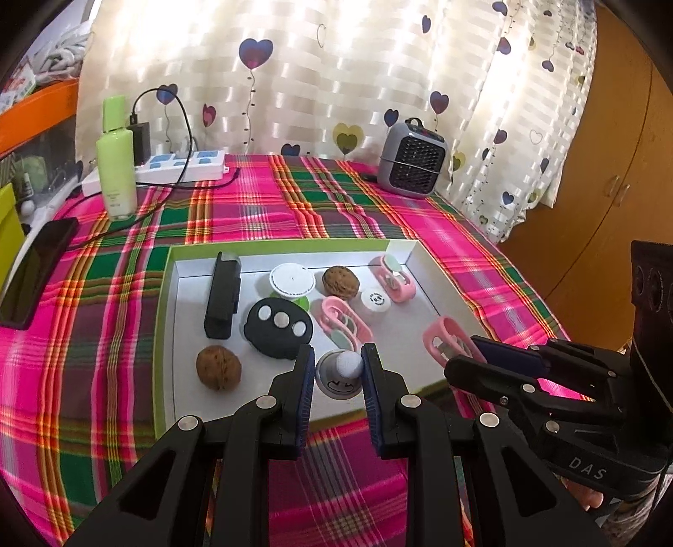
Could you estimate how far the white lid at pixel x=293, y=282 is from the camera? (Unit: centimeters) approx. 18.4 cm
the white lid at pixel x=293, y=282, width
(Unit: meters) approx. 0.033 m
